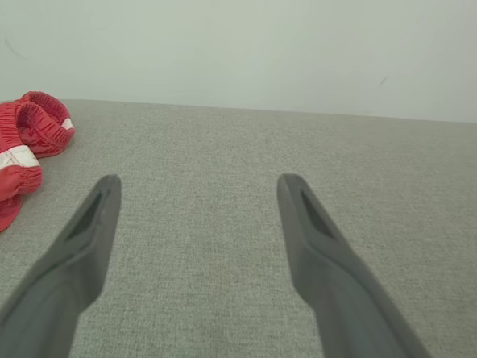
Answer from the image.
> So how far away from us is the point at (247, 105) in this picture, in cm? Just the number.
64.5
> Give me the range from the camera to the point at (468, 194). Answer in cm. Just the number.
33.5
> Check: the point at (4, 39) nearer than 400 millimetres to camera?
Nope.
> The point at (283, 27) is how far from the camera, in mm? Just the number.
587
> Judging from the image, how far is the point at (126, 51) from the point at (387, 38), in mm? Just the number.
395
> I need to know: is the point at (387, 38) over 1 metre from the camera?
Nope.
